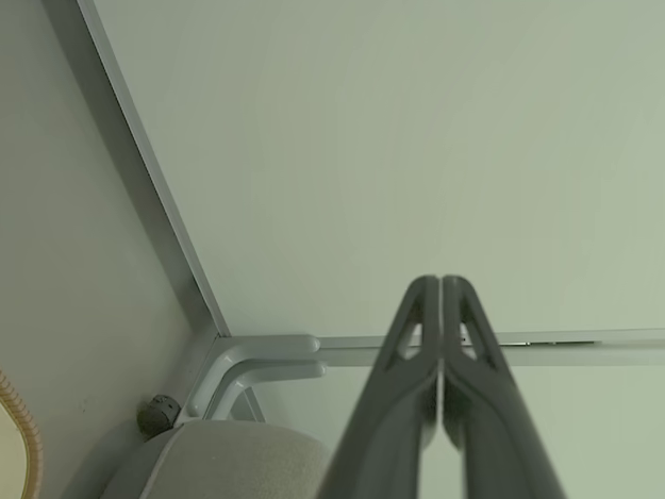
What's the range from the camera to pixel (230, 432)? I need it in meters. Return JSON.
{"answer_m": 0.723}
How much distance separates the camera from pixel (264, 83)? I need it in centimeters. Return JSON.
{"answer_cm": 68.4}
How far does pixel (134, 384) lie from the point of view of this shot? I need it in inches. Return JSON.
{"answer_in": 33.1}
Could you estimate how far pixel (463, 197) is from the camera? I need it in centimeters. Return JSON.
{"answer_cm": 72.2}
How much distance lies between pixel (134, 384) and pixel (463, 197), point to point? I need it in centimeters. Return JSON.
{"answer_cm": 56.8}
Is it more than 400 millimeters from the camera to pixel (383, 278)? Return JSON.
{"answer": true}
